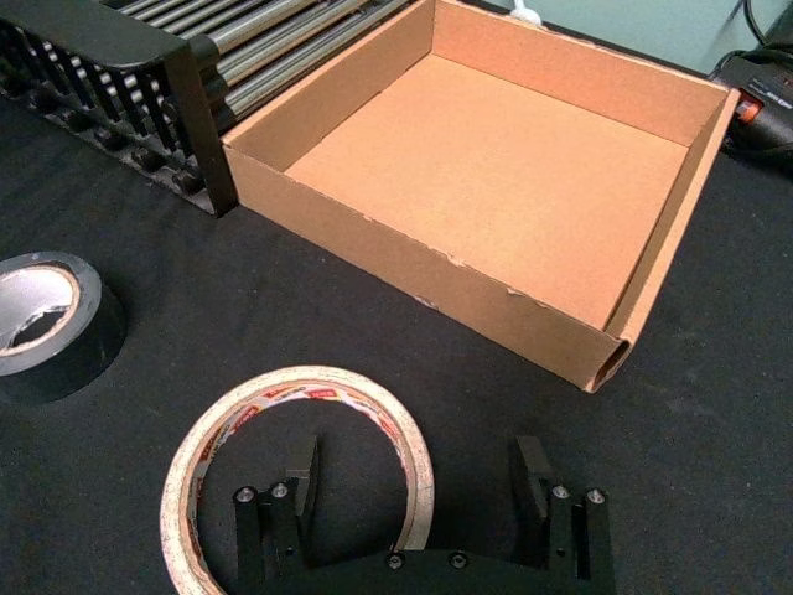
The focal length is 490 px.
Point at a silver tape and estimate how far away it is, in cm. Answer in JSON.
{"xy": [62, 321], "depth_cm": 18.5}
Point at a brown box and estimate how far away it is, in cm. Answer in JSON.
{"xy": [508, 167], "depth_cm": 27.9}
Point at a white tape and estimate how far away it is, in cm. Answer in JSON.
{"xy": [317, 383], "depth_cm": 19.5}
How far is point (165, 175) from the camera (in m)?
0.262
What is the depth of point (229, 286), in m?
0.227
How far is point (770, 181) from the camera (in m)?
0.279
